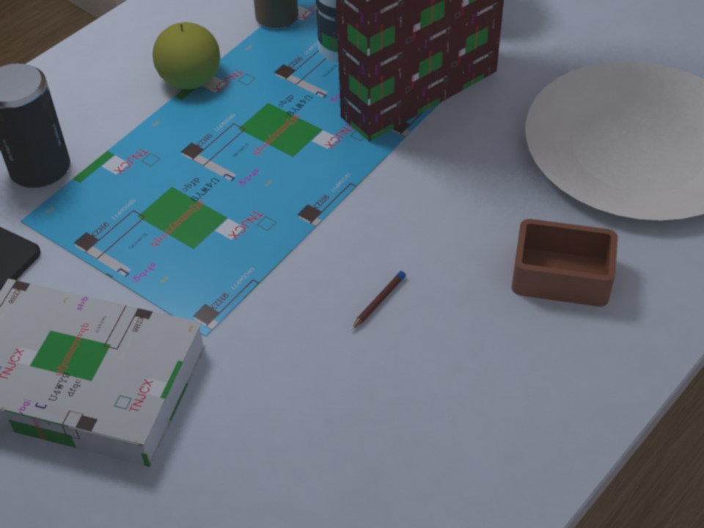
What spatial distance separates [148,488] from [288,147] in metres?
0.429

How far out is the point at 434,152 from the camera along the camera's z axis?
1.209 m

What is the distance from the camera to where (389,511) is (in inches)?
36.70

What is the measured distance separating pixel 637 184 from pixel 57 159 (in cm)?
60.9

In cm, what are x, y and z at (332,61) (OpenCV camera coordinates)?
(-2.3, -23.8, 130.9)

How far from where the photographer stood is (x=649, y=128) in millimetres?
1220

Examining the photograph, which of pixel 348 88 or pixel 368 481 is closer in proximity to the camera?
pixel 368 481

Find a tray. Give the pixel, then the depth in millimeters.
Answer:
(565, 262), 1100 millimeters

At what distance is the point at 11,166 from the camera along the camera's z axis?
1164 mm

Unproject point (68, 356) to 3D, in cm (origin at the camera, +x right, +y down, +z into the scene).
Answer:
(-25.4, 8.3, 99.9)

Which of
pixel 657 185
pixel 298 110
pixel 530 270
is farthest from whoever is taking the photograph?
pixel 298 110

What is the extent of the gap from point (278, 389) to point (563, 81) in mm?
502

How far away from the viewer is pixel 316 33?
1344 mm

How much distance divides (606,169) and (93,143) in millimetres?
558

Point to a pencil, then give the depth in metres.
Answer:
(379, 298), 1.069 metres

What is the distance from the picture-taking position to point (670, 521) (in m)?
1.664

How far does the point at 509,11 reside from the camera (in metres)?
1.366

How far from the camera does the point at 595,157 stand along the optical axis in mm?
1193

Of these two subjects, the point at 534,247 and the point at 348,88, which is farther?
the point at 348,88
